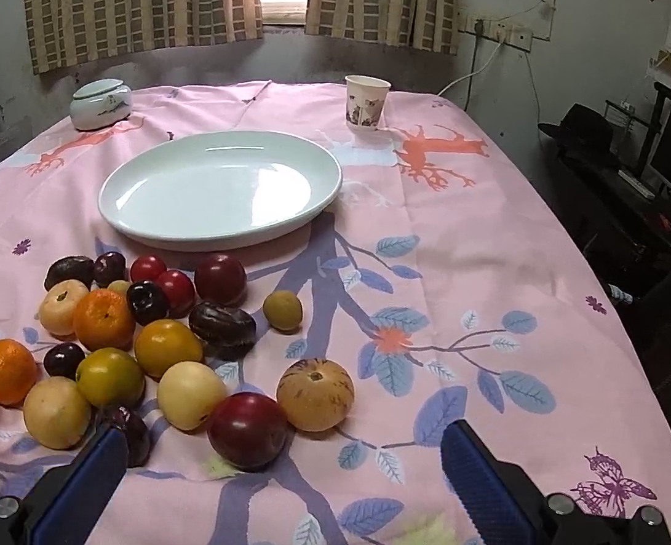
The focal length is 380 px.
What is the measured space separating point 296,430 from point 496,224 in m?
0.298

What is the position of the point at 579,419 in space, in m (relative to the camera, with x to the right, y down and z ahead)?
(0.177, 0.095, 0.212)

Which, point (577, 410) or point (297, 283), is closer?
point (577, 410)

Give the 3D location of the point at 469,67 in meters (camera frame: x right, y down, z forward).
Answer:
(0.484, -0.722, 1.127)

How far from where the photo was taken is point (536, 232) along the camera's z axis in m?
0.383

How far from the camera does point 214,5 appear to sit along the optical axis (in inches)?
36.78

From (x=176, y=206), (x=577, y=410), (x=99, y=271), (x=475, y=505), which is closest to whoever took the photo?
(x=475, y=505)

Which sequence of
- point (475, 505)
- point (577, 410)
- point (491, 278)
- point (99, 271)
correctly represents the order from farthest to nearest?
point (491, 278) > point (99, 271) > point (577, 410) > point (475, 505)

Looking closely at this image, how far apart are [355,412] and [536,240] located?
0.936 ft

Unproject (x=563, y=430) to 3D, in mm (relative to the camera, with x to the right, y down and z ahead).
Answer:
(159, 99, 206)

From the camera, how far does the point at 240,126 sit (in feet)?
1.912

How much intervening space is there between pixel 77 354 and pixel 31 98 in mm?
1665

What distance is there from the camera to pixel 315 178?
0.407 metres

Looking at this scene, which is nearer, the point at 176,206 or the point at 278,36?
the point at 176,206

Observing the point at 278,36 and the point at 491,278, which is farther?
the point at 278,36

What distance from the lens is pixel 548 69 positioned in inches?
43.03

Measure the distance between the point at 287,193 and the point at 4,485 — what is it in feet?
1.181

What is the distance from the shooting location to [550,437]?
0.663 feet

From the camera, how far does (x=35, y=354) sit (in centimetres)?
21.1

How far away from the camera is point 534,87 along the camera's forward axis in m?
1.142

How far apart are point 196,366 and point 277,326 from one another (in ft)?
0.231

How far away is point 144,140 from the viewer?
21.07 inches

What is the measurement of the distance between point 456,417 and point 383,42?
3.580ft
